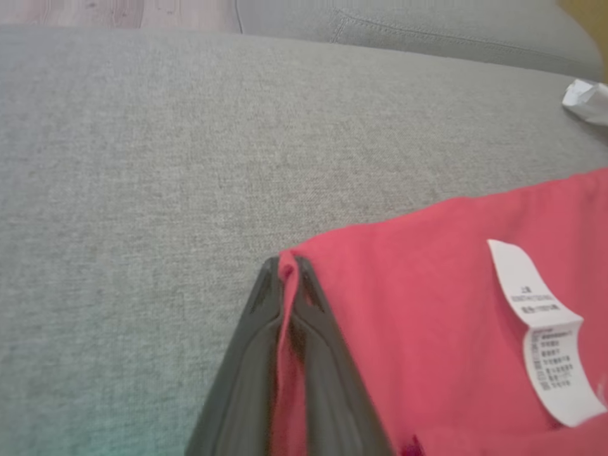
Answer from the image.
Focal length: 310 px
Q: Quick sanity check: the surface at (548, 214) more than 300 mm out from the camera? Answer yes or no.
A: No
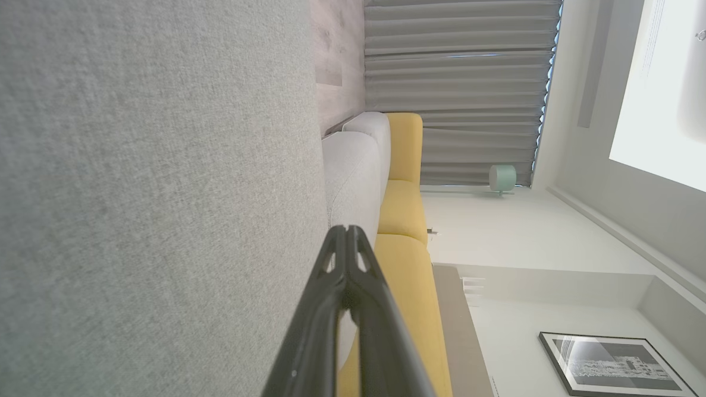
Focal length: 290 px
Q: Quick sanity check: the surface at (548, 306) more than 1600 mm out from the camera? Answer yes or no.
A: Yes
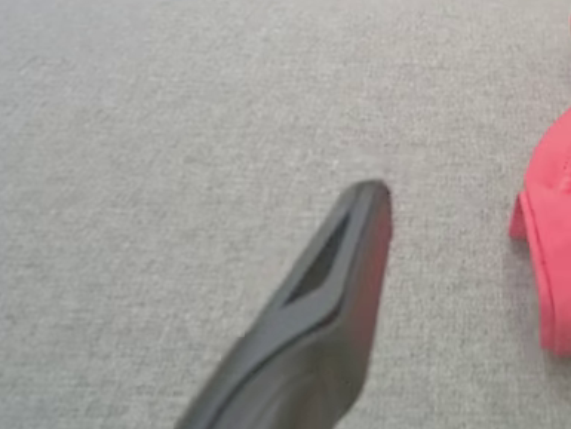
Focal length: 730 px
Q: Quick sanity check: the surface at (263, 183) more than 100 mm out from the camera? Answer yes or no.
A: Yes
